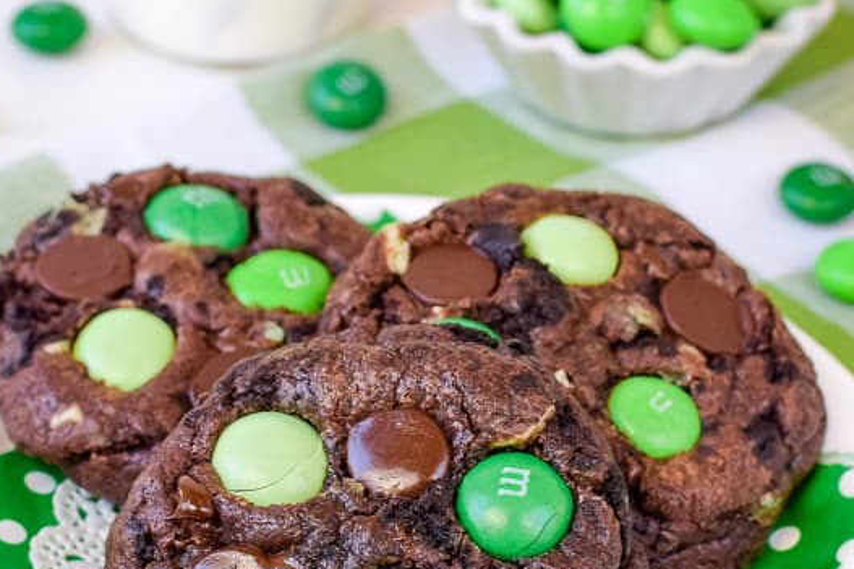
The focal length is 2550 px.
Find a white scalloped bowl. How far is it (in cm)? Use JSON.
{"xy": [636, 73], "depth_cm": 40.5}
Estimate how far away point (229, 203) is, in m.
0.345
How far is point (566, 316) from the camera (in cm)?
32.0
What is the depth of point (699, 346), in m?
0.323
